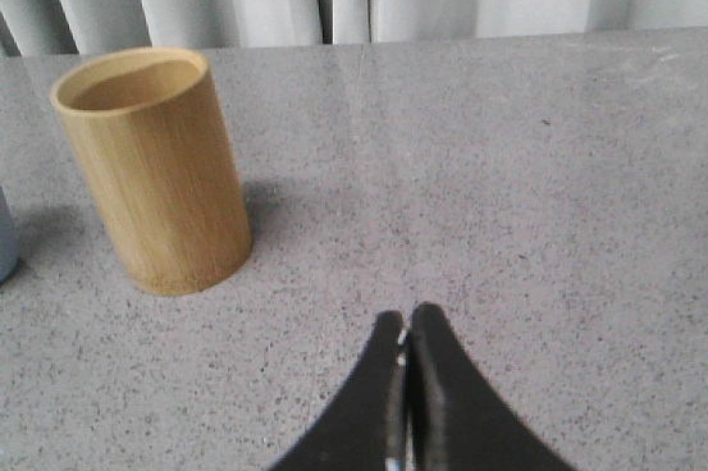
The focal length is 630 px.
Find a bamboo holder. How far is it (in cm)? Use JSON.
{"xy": [137, 109], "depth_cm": 31.0}
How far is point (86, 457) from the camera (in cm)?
29.9
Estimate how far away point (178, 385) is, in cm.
32.9
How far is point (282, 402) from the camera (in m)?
0.319
